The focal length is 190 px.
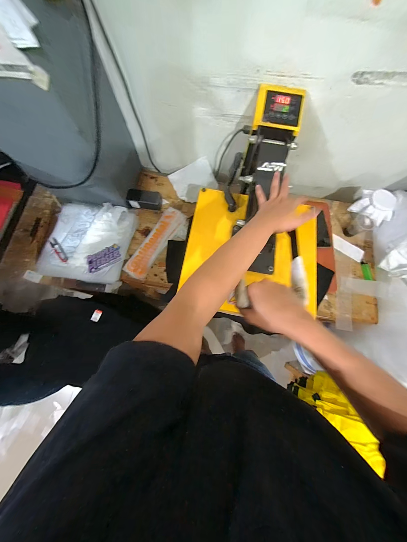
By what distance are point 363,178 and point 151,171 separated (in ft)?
2.960

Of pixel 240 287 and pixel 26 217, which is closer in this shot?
pixel 240 287

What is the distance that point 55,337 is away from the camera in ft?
3.330

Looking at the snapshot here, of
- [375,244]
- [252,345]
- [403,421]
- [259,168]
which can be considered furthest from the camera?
[252,345]

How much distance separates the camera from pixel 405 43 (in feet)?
1.404

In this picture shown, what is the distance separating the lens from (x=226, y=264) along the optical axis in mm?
298

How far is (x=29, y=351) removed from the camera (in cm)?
92.6

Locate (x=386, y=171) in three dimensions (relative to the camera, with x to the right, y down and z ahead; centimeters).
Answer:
(72.9, -39.7, 76.8)

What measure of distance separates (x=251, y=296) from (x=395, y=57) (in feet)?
2.200

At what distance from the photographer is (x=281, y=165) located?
50.1 cm

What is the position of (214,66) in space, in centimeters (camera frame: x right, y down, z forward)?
(3.1, -56.3, 53.0)

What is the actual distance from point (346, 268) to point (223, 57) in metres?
0.789

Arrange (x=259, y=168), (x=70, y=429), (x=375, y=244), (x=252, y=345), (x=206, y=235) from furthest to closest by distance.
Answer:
(x=252, y=345) → (x=375, y=244) → (x=206, y=235) → (x=259, y=168) → (x=70, y=429)

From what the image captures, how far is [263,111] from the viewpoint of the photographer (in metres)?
0.529

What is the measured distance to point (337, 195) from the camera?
112.9 centimetres

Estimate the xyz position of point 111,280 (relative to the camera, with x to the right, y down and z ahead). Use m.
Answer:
(-0.339, 0.035, 0.709)

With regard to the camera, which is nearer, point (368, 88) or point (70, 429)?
point (70, 429)

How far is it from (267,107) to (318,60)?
151 mm

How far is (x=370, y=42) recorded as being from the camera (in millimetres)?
439

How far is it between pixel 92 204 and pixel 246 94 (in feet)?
2.225

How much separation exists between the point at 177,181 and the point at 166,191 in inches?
2.57

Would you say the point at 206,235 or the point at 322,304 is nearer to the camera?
the point at 206,235

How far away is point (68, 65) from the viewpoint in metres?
0.392
